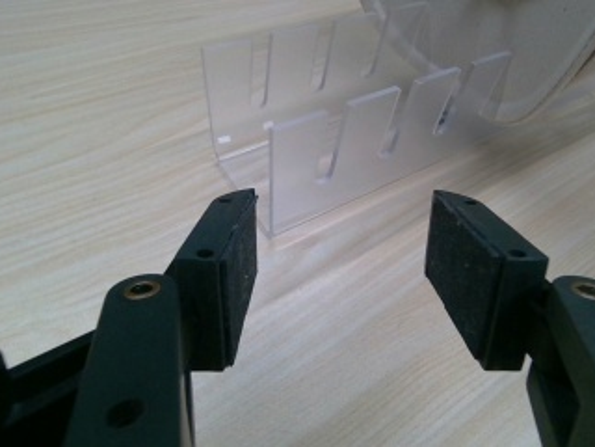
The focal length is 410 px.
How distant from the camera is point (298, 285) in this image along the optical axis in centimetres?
19.2

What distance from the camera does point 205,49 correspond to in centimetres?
18.7

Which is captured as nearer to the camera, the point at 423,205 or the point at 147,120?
the point at 423,205

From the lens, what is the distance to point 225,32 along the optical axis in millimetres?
339

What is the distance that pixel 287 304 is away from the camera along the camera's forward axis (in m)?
0.186

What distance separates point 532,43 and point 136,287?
20.4cm

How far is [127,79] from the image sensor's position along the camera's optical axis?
0.289 metres

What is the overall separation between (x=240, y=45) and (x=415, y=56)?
0.399 ft

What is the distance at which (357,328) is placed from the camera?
0.180 m

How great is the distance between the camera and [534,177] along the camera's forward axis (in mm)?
248

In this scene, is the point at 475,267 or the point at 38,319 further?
the point at 38,319

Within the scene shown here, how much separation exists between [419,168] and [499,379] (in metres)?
0.125

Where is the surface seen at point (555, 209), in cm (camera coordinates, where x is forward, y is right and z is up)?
(23.1, 15.3, 0.8)

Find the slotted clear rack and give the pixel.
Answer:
(333, 140)

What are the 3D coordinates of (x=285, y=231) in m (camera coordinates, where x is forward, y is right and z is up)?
(0.212, -0.006, -0.004)

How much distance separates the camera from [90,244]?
201 millimetres

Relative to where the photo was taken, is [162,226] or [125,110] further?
[125,110]

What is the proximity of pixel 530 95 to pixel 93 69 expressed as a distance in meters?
0.282
